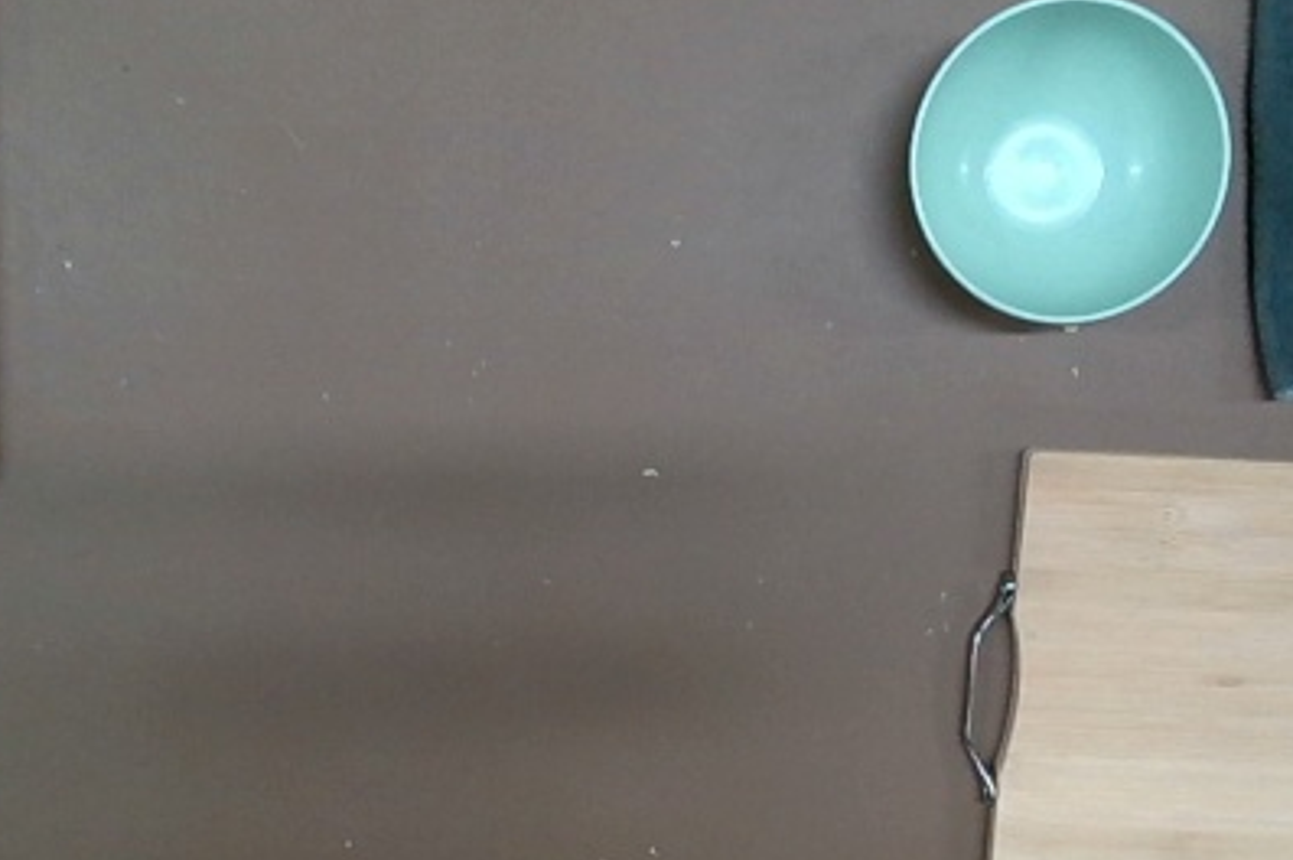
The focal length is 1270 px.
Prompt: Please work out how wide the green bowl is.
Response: Approx. 13.5 cm

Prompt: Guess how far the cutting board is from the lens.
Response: Approx. 61.4 cm

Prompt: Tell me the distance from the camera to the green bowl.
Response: Approx. 56.5 cm

